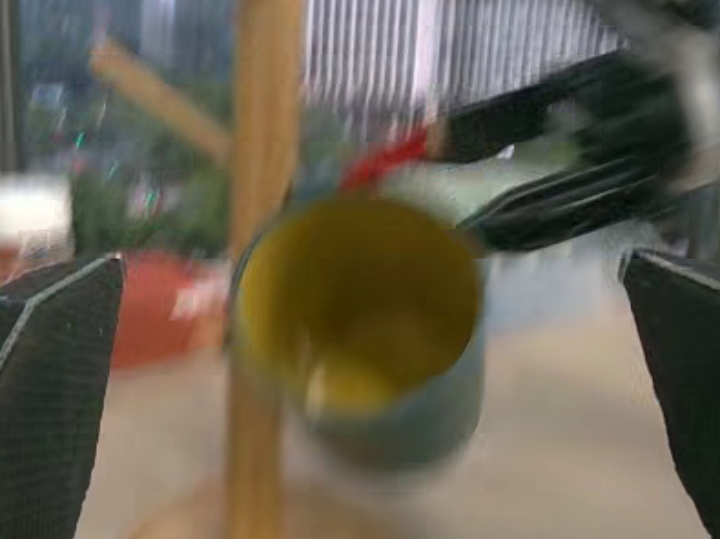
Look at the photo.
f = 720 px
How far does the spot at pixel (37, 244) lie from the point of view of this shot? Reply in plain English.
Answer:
The camera depth at the spot at pixel (37, 244) is 39.4 cm.
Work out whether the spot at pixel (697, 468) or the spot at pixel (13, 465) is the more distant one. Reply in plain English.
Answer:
As for the spot at pixel (697, 468) and the spot at pixel (13, 465), the farther away is the spot at pixel (697, 468).
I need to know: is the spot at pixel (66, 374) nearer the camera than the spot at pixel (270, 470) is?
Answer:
Yes
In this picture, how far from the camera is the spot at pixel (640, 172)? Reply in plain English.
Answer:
From the viewpoint of this photo, the spot at pixel (640, 172) is 26.3 cm away.
